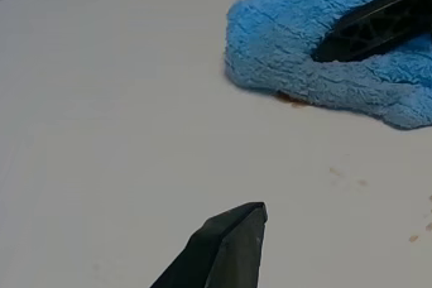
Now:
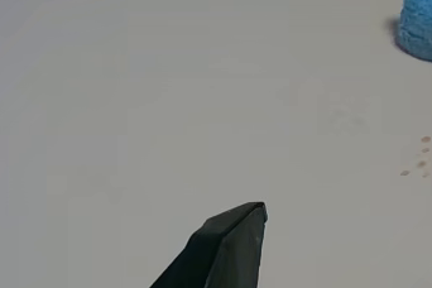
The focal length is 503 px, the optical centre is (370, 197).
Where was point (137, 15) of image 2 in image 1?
[142, 91]
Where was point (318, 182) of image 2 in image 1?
[325, 255]
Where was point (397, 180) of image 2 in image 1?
[406, 245]
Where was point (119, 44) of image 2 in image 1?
[125, 123]
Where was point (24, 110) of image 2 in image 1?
[33, 202]
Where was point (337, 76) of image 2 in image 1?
[341, 136]
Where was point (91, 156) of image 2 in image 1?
[96, 245]
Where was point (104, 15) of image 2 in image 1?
[110, 94]
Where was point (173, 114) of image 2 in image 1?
[177, 192]
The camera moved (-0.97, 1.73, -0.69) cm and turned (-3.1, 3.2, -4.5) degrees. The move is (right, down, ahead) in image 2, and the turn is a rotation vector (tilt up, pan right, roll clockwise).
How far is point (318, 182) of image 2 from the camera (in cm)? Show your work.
In image 1: (325, 255)
Lens distortion: small
With the camera's turn undone = (325, 255) rotated by (3.1, -3.2, 4.5) degrees = (293, 223)
Shift in y = 223 - 182 = 41 px
Pixels from centre = 223 - 197 = 26 px
Depth = (focal length * move down - pixels from centre * move ahead) / shift = (503 * 1.73 - 26 * (-0.69)) / 41 = (870.19 - (-17.94)) / 41 = 888.13 / 41 = 21.7 cm
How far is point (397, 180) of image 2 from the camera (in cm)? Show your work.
In image 1: (406, 245)
Lens distortion: small
With the camera's turn undone = (406, 245) rotated by (3.1, -3.2, 4.5) degrees = (375, 219)
Shift in y = 219 - 180 = 39 px
Pixels from centre = 219 - 197 = 22 px
Depth = (focal length * move down - pixels from centre * move ahead) / shift = (503 * 1.73 - 22 * (-0.69)) / 39 = (870.19 - (-15.18)) / 39 = 885.37 / 39 = 22.7 cm
